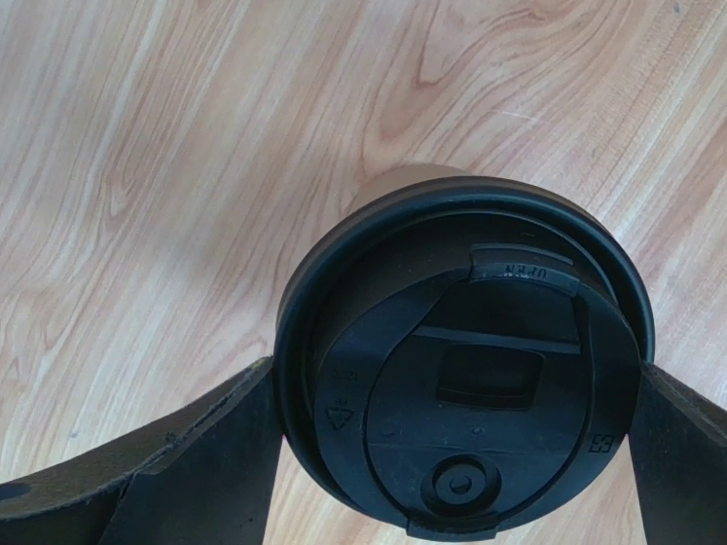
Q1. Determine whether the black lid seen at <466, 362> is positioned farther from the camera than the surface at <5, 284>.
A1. No

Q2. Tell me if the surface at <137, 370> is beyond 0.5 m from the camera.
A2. No

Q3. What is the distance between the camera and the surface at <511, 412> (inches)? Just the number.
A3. 5.0

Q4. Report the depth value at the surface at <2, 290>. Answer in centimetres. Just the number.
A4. 22.8

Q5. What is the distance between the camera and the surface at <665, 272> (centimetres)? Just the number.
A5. 23.7

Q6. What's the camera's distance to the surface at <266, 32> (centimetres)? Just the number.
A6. 20.2

